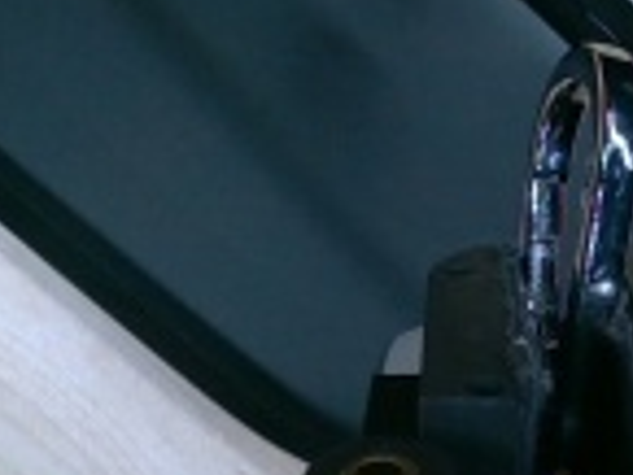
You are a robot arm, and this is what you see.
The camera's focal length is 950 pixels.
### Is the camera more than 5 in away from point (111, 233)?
yes

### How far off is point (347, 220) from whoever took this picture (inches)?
approx. 11.2 in

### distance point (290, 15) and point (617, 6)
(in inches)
approx. 3.8 in

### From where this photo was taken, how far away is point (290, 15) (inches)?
approx. 11.4 in

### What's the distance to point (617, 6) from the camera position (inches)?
approx. 10.1 in

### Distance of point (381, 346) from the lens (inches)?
approx. 11.0 in

